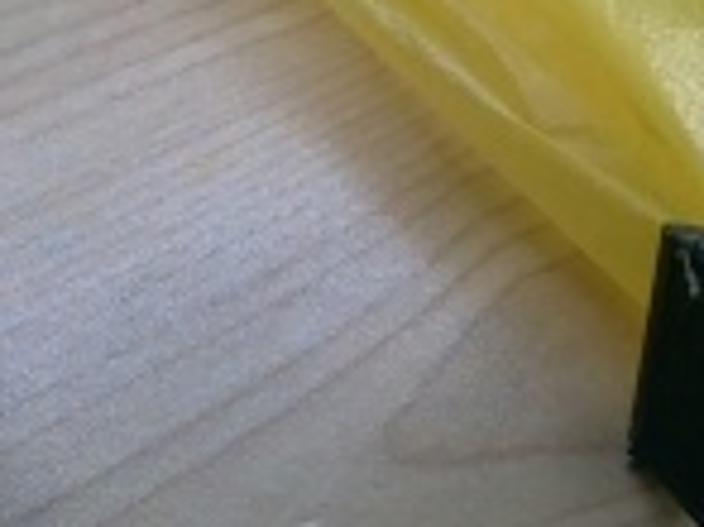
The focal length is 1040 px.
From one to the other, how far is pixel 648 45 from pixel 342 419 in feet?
0.169

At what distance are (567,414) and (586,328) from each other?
1.0 centimetres

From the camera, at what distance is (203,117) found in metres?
0.120

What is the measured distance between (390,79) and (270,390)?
1.69 inches

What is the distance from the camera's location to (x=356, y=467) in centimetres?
10.4

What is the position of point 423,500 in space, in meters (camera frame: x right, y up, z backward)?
(0.006, -0.023, -0.104)

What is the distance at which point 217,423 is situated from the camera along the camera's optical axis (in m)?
0.104

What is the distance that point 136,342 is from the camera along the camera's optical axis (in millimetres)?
106

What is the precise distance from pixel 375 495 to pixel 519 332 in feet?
0.078

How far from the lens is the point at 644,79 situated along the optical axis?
115mm

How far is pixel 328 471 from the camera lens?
0.103 m

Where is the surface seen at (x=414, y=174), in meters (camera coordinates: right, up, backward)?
(0.007, 0.010, -0.121)

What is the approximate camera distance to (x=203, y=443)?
102mm

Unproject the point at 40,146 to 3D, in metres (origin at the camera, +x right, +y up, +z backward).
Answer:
(-0.036, 0.013, -0.115)

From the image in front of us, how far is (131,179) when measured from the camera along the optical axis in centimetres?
11.5

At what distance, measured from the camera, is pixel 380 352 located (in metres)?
0.110
